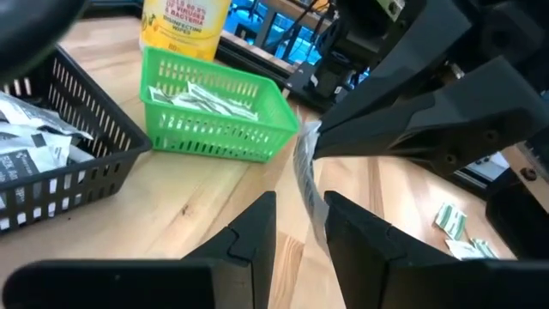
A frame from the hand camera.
- the black bin at pixel (56, 87) left-right relation to gripper: Left.
- the black bin at pixel (56, 87) approach-axis distance ahead of gripper: 5.7 in.
- the green bin at pixel (187, 131) from gripper fingertips: 6.8 in.
- the white packet at pixel (21, 112) ahead of fingertips along the approach axis: 3.4 in.
